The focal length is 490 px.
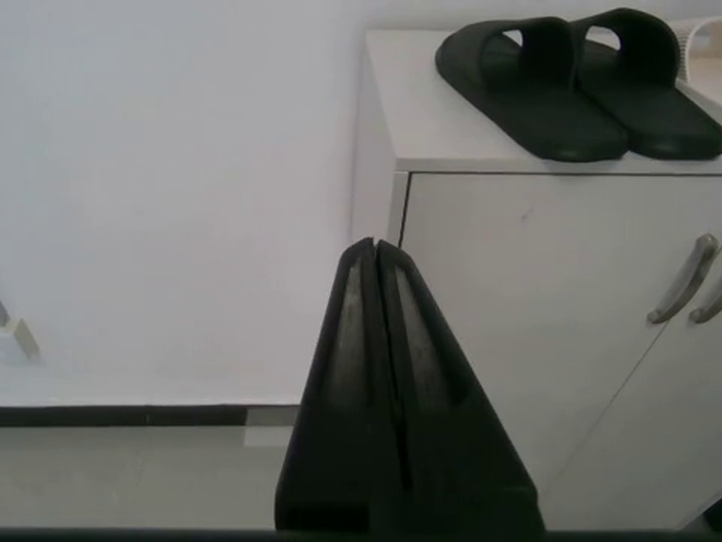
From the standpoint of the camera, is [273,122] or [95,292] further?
[95,292]

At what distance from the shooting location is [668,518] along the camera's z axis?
68.1cm

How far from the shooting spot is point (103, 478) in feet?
2.61

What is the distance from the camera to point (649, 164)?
294 mm

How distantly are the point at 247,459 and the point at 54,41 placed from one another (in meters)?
0.68

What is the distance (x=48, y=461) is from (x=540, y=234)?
0.89 m

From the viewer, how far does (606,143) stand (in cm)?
27.9

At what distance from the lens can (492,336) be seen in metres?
0.38

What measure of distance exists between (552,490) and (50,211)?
0.70 m

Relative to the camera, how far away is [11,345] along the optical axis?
683 mm

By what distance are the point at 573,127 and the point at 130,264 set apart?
0.56 m

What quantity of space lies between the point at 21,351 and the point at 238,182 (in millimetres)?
443

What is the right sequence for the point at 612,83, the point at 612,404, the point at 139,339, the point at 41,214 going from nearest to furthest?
the point at 612,83
the point at 612,404
the point at 41,214
the point at 139,339

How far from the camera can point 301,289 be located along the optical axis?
685mm

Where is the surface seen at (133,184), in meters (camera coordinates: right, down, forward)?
(-0.270, -0.102, 0.562)

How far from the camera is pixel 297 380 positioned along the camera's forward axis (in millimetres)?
798

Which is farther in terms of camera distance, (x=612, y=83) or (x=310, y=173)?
(x=310, y=173)

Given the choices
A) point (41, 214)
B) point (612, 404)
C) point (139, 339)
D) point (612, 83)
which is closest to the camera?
point (612, 83)

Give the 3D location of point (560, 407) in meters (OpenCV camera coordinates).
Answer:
(0.185, 0.127, 0.465)

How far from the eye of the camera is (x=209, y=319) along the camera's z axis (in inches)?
27.99

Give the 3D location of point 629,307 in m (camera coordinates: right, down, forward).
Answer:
(0.201, 0.028, 0.377)

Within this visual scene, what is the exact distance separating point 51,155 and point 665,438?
73.6 centimetres

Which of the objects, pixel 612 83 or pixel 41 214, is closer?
pixel 612 83
